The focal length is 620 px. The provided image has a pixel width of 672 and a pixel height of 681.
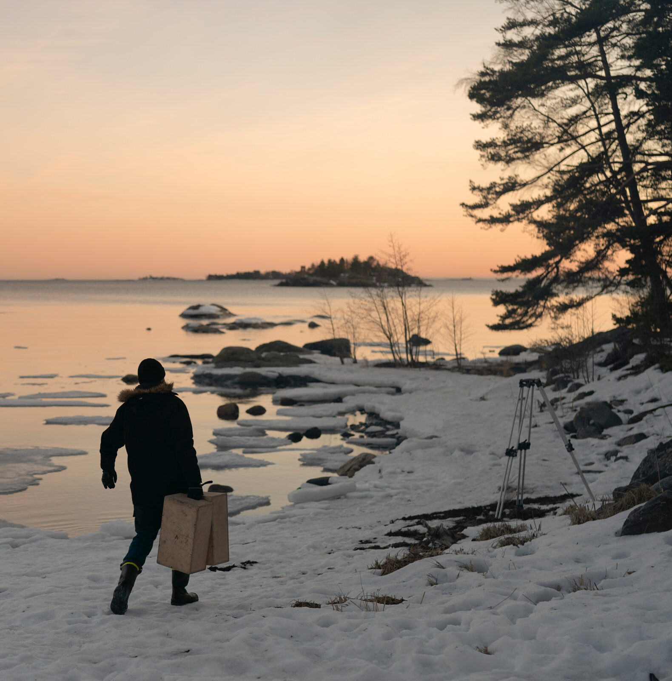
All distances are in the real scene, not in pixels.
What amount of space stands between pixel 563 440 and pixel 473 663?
16.1ft

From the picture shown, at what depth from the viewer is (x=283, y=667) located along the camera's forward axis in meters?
4.14

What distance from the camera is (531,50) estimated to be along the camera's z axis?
672 inches

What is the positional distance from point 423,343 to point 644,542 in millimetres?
25371

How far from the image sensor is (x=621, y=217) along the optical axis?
54.7 ft

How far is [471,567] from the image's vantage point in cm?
608

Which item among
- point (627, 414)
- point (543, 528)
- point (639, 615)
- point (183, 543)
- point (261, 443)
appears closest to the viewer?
point (639, 615)

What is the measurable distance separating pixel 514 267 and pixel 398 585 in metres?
13.7

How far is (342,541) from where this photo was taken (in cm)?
861

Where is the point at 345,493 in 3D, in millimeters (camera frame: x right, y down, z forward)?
(168, 2814, 11297)

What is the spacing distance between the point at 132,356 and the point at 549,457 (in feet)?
93.5

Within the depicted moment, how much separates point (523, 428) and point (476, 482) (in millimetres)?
3479

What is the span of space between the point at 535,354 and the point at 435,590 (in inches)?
1112

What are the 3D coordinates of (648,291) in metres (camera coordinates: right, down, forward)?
(8.62, -1.35, 16.95)

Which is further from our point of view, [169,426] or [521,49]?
[521,49]

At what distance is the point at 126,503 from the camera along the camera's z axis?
37.0 feet

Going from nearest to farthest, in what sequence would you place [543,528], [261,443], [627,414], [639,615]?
[639,615] → [543,528] → [627,414] → [261,443]

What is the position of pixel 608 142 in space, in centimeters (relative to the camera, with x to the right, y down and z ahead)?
(792, -575, 1789)

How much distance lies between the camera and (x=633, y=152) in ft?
53.8

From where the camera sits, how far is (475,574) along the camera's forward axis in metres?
5.81

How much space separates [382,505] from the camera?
10.6 meters

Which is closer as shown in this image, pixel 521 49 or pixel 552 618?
pixel 552 618
